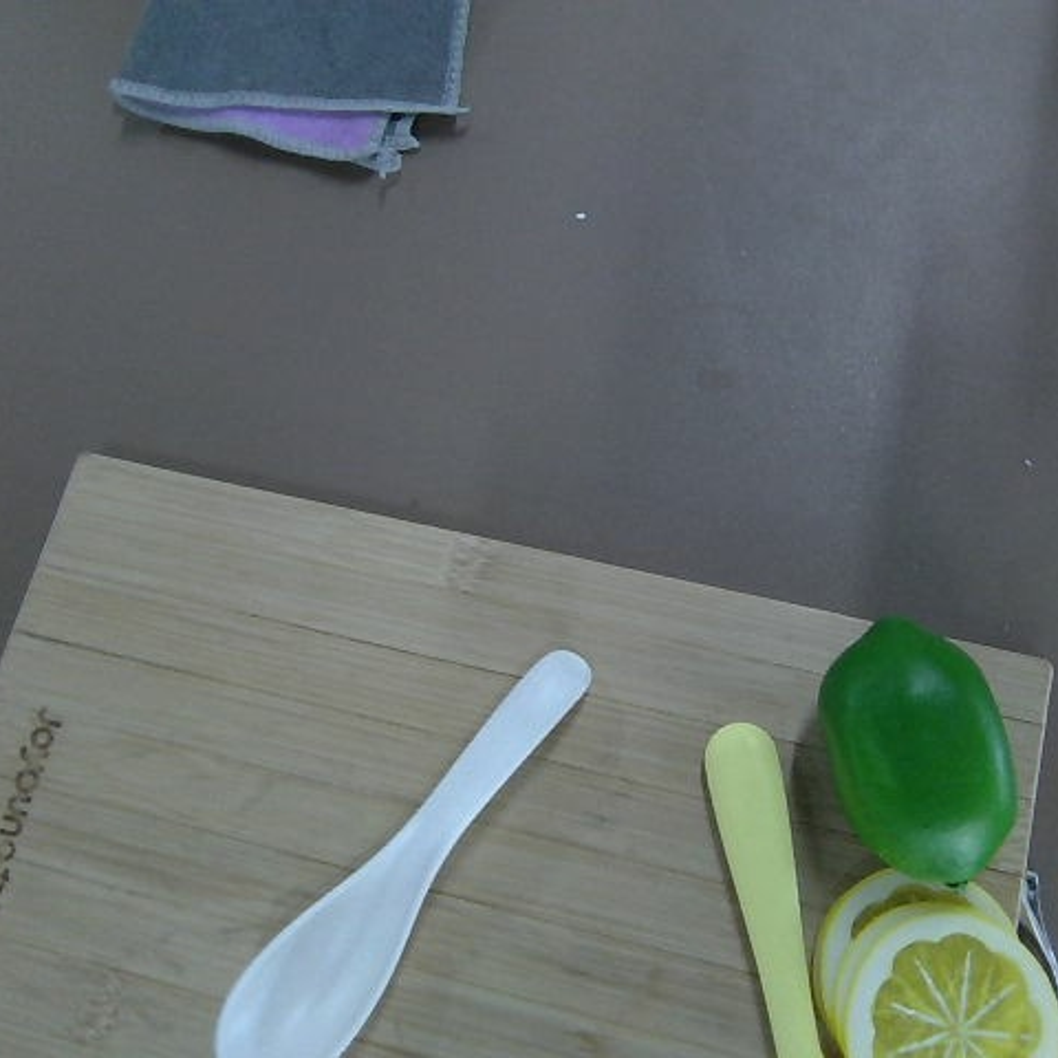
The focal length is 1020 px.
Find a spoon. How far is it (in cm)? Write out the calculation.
Position in the image: (741, 754)
Edge pixels: (739, 897), (795, 886)
Span in the image = √((795 − 739)² + (897 − 886)²) = 57 px
Real span ≈ 1.7 cm
Distance = focal length × real span ÷ span in the image = 1020 × 1.7 ÷ 57 = 30.4 cm
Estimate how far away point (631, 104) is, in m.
0.390
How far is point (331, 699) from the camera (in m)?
0.325
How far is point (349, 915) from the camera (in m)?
0.301
